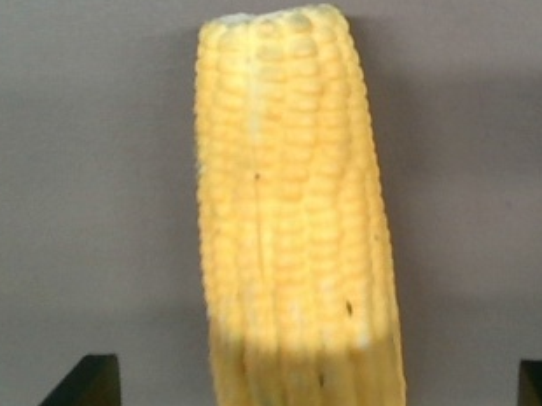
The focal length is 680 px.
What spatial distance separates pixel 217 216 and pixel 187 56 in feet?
0.171

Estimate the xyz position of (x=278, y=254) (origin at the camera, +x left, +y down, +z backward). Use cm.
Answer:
(-0.2, 1.1, -15.7)

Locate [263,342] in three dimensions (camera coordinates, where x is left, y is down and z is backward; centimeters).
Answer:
(0.1, 3.2, -16.4)

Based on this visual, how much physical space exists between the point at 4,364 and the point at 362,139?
13.7 centimetres

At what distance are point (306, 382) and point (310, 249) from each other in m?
0.033

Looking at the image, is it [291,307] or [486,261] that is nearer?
[291,307]

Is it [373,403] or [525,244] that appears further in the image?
[525,244]

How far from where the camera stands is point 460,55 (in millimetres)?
178

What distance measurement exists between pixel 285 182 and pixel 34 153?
0.086m

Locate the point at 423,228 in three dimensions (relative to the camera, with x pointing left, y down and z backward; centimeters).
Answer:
(-4.5, 0.7, -19.5)

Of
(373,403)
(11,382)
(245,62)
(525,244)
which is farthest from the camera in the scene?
(11,382)

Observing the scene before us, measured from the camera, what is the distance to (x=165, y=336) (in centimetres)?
21.6

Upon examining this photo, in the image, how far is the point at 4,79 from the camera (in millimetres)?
197

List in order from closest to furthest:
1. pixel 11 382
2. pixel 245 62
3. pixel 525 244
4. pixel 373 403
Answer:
pixel 245 62 → pixel 373 403 → pixel 525 244 → pixel 11 382

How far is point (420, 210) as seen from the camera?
19.4 centimetres

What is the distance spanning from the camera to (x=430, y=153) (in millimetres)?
188

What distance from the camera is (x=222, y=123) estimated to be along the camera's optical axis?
0.506 feet

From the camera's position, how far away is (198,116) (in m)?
0.162

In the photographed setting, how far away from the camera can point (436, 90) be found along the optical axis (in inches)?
7.17

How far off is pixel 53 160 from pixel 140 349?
0.063 metres

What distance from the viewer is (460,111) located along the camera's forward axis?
18.3 cm

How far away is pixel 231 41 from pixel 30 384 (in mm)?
134
